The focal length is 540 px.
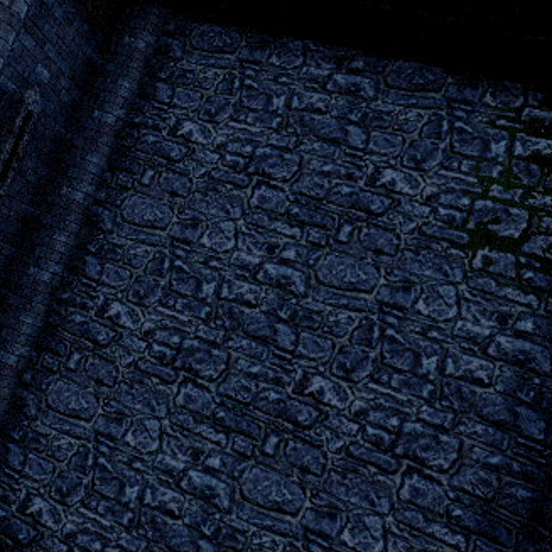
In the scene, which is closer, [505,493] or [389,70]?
[505,493]

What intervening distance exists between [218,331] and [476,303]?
3.89m

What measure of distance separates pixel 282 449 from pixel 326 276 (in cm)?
274

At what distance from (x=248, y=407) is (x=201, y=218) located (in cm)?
317

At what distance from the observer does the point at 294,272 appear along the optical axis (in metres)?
8.81

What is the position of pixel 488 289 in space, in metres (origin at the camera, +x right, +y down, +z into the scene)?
(3.05, 0.16, 8.58)

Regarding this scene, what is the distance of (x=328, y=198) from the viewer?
8958 mm

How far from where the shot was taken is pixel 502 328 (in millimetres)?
8484

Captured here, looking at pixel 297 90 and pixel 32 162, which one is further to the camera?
pixel 297 90

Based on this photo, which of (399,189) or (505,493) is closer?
(505,493)

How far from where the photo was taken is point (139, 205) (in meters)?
9.19

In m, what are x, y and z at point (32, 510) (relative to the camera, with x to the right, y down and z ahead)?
(-3.98, 3.81, 8.55)

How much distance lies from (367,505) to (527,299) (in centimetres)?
377

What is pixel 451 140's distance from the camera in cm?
895

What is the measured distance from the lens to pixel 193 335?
28.8 ft

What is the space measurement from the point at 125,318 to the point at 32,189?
2732mm

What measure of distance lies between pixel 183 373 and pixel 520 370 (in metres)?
4.93

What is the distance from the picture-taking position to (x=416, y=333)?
28.1 feet

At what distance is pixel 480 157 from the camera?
888 centimetres

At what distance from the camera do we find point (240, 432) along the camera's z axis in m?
8.51

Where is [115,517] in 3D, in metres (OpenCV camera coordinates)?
(-2.56, 3.78, 8.45)
